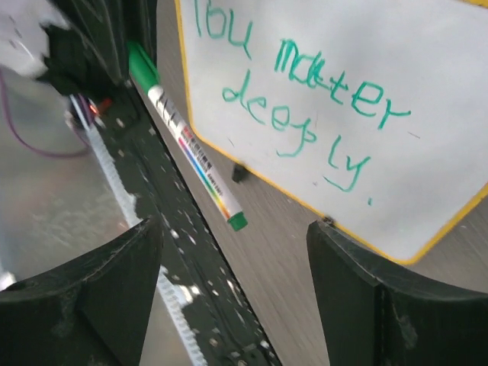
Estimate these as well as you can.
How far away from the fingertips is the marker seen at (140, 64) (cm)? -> 12.4
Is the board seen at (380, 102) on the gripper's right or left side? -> right
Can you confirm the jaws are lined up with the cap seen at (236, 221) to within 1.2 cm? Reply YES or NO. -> NO
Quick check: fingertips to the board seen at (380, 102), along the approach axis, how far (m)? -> 0.150
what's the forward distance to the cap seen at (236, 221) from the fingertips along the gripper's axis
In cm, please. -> 2.0
